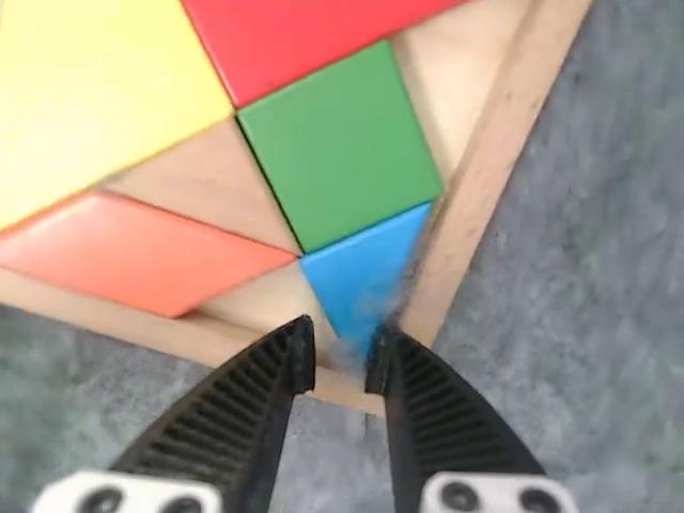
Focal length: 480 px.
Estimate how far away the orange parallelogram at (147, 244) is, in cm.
13.5
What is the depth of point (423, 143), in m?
0.12
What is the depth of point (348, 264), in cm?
12.8
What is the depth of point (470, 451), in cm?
8.5
